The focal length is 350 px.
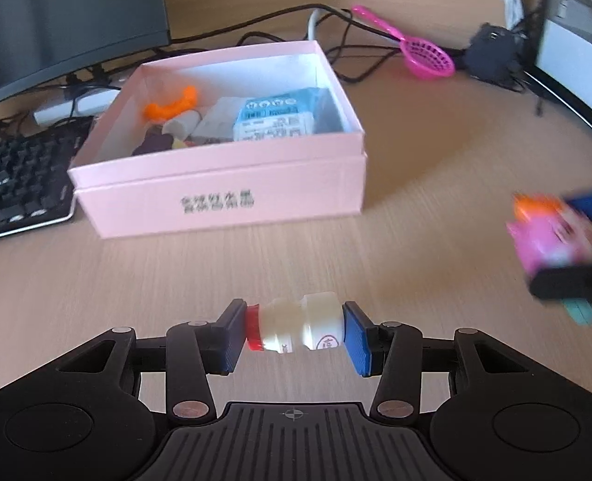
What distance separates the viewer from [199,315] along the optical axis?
20.2 centimetres

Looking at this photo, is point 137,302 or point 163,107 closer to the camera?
point 137,302

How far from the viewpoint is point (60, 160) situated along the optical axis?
26.2 cm

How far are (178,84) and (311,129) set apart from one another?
7.52 inches

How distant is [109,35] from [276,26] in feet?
0.754

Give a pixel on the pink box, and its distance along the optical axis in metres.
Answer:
(222, 192), 0.223 metres

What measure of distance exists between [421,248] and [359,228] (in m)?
0.046

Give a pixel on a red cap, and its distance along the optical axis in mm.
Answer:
(254, 328), 131 mm

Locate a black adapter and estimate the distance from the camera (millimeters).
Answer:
(496, 53), 360 millimeters

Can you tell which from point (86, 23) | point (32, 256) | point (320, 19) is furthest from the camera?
point (320, 19)

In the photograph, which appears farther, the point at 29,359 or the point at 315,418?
the point at 29,359

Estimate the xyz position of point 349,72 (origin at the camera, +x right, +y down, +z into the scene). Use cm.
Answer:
(7.1, -21.9, 41.6)

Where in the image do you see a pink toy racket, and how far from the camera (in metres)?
(426, 55), 0.416 metres

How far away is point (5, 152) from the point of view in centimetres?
26.9

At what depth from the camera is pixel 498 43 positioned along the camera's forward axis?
349mm

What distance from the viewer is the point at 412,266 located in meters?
0.220

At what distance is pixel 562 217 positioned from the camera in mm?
127

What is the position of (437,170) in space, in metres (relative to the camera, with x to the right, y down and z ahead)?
(0.124, -0.060, 0.284)

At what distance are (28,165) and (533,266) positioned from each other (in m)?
0.398

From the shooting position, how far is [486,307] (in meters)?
0.197

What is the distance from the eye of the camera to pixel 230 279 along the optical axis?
21.9cm
